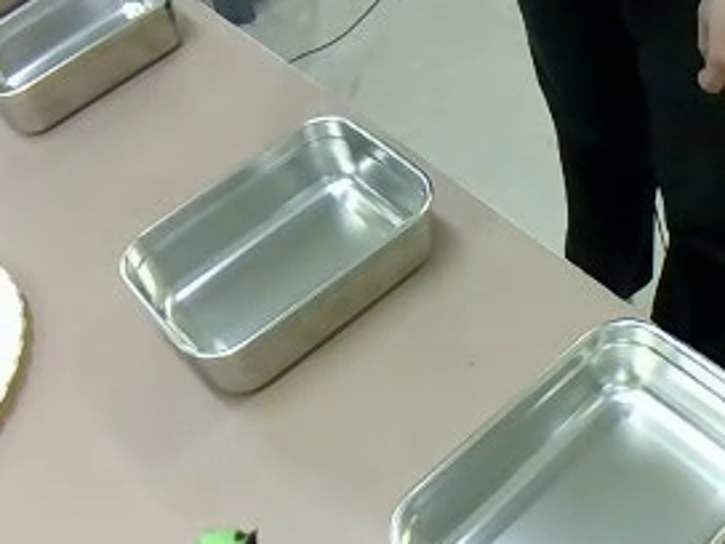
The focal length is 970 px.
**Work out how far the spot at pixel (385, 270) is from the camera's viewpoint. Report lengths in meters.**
About 0.589 m

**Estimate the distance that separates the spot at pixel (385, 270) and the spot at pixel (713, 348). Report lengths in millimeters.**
About 893 mm

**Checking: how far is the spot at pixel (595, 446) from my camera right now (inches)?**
About 20.2 in

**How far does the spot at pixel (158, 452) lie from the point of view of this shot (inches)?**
About 22.6 in

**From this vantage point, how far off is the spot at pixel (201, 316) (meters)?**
About 0.632 m

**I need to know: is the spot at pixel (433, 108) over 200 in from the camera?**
No

